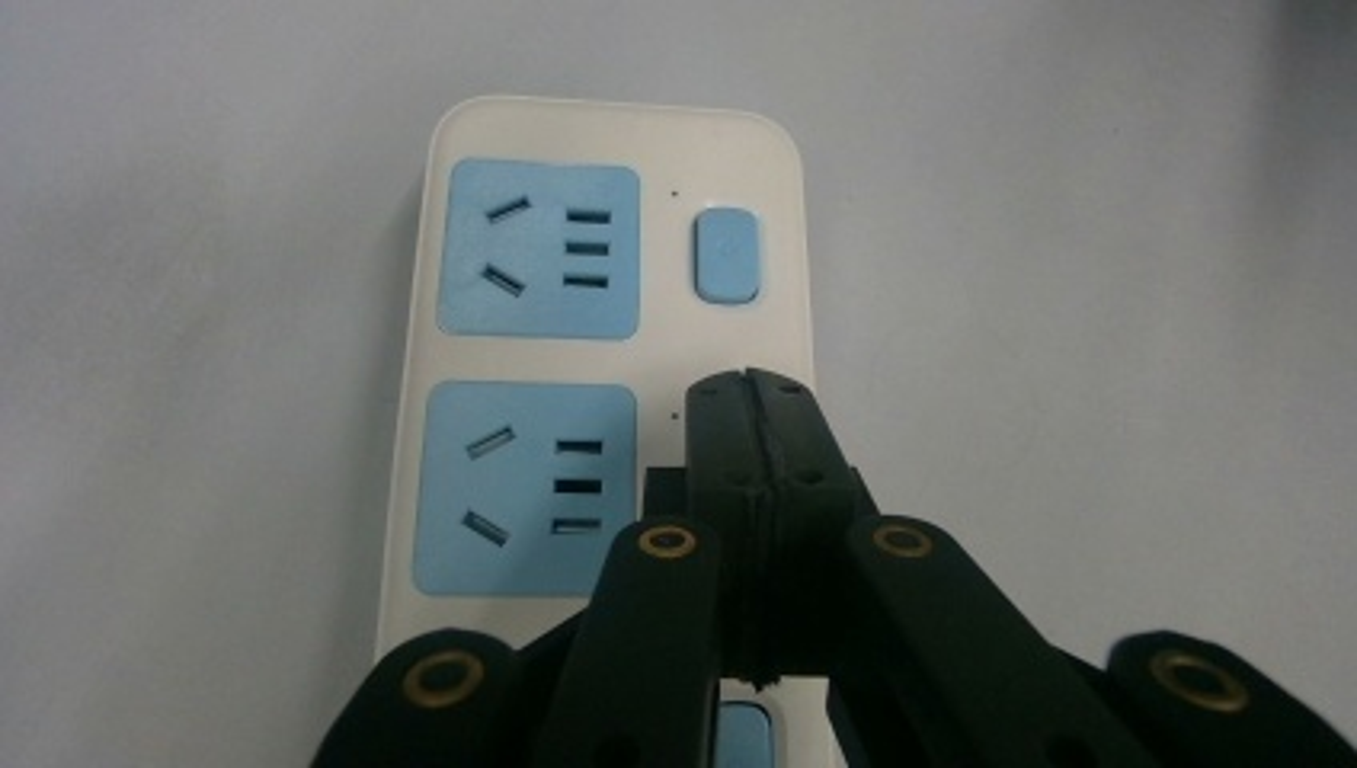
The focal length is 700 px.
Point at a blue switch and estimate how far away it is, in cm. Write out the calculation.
Position in the image: (728, 225)
Edges: (696, 256), (760, 256)
Size in pixels = 760 - 696 = 64 px
Real size: about 1.2 cm
Depth = focal length * real size / size in pixels = 700 * 1.2 / 64 = 13.1 cm
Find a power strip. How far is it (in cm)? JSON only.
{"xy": [609, 264], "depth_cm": 12.6}
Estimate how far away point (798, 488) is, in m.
0.075
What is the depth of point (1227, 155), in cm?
18.2
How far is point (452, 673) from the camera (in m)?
0.056
